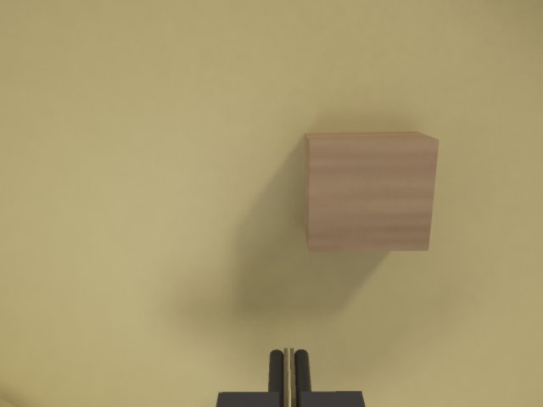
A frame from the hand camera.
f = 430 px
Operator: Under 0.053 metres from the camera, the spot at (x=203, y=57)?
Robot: no
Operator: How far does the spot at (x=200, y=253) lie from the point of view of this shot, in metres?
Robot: 0.131
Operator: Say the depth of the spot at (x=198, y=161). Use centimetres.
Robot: 12.3
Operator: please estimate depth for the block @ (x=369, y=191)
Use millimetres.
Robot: 108
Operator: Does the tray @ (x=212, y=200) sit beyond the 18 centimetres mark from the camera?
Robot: no
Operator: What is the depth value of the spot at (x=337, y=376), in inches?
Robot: 5.6
